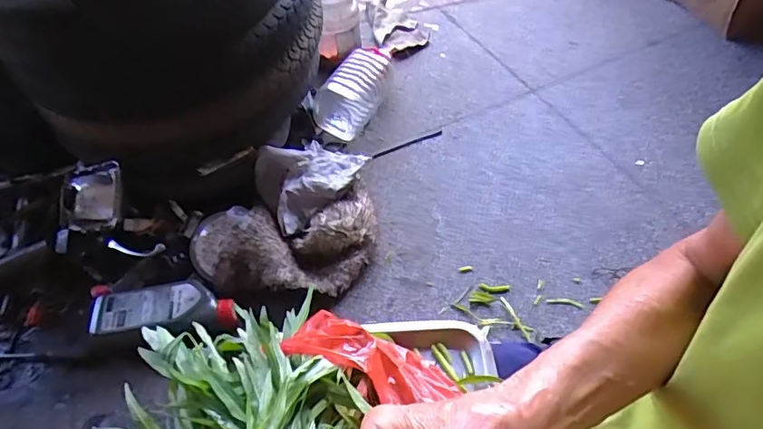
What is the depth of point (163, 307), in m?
0.853
